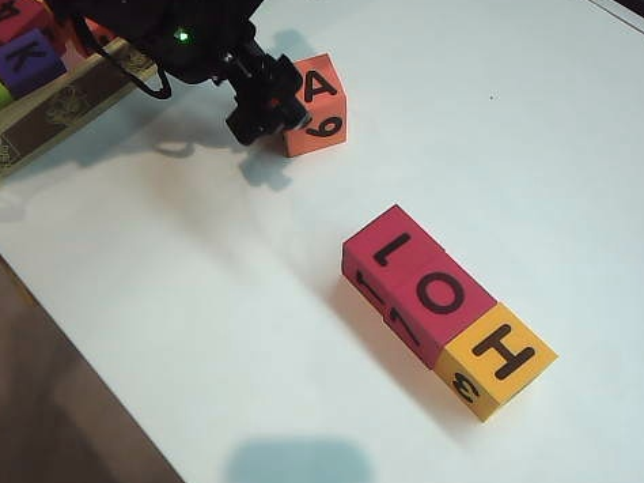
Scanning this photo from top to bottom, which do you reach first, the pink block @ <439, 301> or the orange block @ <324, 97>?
The orange block.
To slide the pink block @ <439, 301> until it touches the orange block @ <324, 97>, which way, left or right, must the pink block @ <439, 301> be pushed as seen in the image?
Left.
